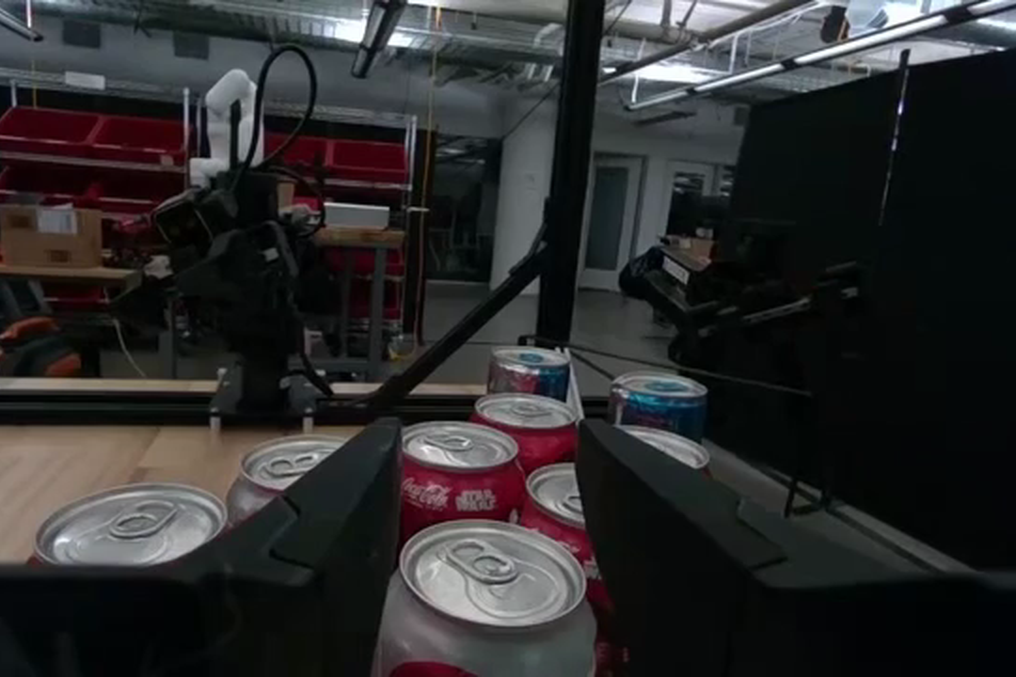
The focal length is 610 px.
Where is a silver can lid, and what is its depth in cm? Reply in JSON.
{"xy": [136, 525], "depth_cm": 19.1}
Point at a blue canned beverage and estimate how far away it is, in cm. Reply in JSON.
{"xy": [657, 401], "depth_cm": 34.2}
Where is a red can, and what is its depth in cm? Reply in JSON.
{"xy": [533, 416], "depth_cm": 32.2}
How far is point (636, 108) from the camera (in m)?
5.159
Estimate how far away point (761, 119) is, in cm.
308.1
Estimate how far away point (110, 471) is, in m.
0.590
